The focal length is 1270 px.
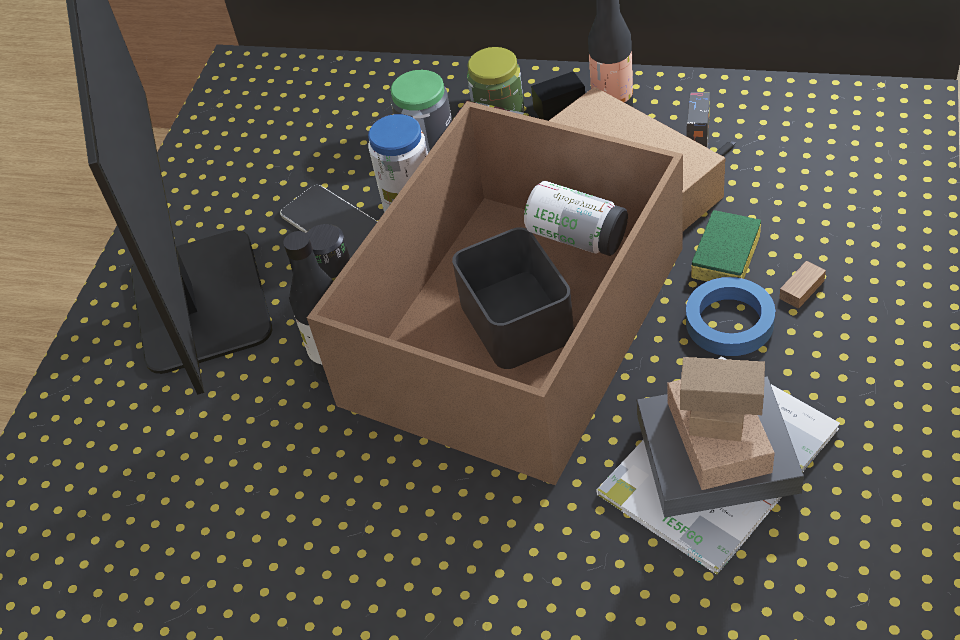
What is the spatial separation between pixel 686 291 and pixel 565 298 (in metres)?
0.192

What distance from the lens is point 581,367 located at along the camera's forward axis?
4.669ft

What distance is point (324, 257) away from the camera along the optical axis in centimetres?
157.0

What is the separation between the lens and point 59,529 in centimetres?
150.3

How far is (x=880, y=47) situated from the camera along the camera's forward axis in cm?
191.9

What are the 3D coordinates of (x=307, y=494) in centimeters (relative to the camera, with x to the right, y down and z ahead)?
(-20.4, 20.6, 149.4)

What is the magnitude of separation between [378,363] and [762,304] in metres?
0.487

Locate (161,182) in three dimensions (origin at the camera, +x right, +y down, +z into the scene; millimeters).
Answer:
(-413, -178, 1640)

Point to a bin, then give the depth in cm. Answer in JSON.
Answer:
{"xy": [512, 293], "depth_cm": 165.3}

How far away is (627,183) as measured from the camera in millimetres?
1621

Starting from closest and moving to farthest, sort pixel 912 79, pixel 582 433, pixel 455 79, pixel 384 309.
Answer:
pixel 582 433, pixel 384 309, pixel 912 79, pixel 455 79

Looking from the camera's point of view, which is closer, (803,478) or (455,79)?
(803,478)

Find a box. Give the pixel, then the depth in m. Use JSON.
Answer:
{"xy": [722, 386], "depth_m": 1.330}

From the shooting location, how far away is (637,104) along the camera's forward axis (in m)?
1.876

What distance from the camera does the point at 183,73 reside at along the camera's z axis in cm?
288.3

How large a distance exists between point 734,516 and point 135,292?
86.0 cm

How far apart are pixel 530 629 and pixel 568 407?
0.247 metres

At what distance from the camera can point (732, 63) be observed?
200.2cm

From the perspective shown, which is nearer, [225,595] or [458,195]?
[225,595]
